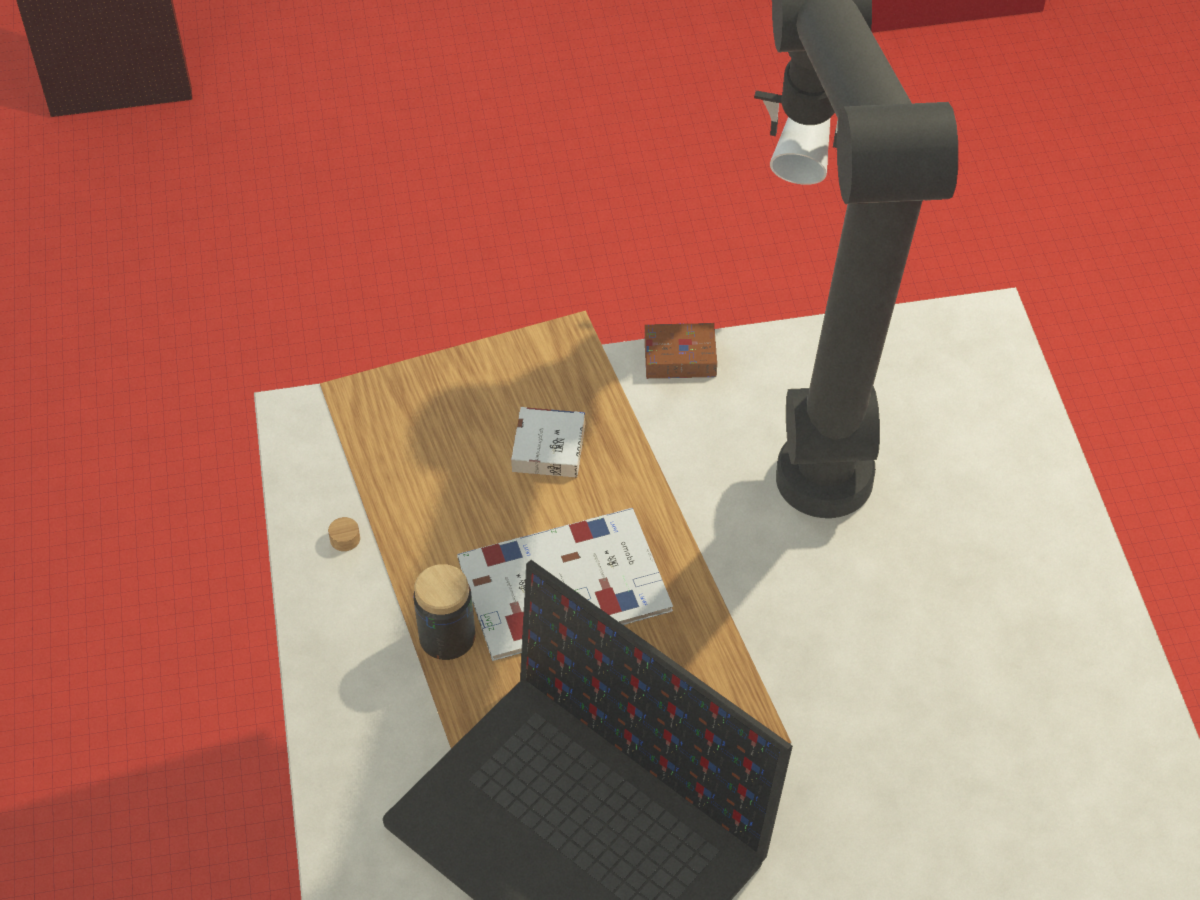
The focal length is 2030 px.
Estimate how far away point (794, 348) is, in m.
2.621
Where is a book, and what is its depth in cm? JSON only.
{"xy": [577, 558], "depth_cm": 240.7}
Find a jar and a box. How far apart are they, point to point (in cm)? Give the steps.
Jar: at (444, 612), depth: about 225.4 cm
Box: at (548, 442), depth: about 249.4 cm
Offset in the image plane: about 21.9 cm
Depth offset = 249.4 - 225.4 = 24.0 cm
Distance = sqrt(offset in the image plane^2 + depth offset^2) = sqrt(21.9^2 + 24.0^2) = 32.5 cm
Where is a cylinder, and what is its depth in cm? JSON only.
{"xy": [344, 534], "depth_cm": 242.0}
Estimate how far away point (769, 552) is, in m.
2.426
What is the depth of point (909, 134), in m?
1.864
